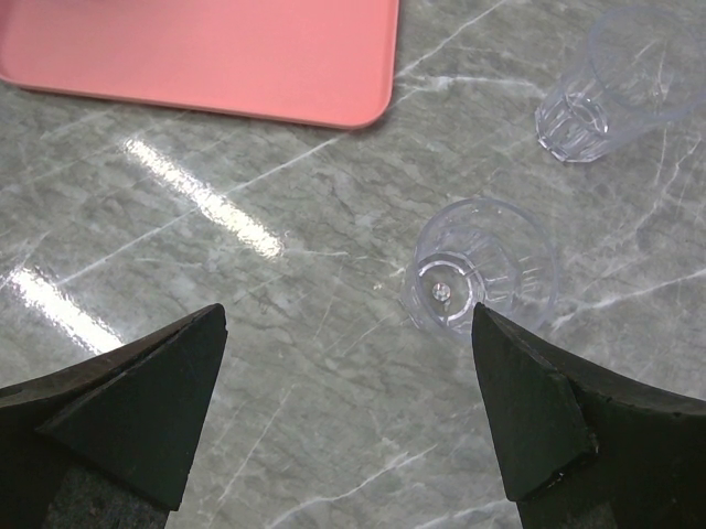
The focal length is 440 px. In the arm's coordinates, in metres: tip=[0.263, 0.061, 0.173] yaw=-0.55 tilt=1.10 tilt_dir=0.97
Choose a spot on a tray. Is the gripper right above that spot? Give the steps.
Tray: pixel (307, 61)
Going straight down, the gripper lands at: (333, 338)
Offset right in the image ≈ -0.026 m
Offset up in the image ≈ 0.221 m
Image right, in the arm's axes = (cos(yaw), sin(yaw)) = (cos(-0.55), sin(-0.55)) = (0.853, -0.523)
Image up, in the arm's axes = (-sin(yaw), cos(yaw)) = (0.523, 0.853)
Move = offset right × image right + offset up × image up = -0.026 × (0.853, -0.523) + 0.221 × (0.523, 0.853) = (0.093, 0.202) m
Target = tip + move = (0.263, 0.061) + (0.093, 0.202) = (0.356, 0.263) m
Distance to move = √(0.093² + 0.202²) = 0.222 m
Lined up (within 0.02 m)? 0.222 ≥ 0.02, so no
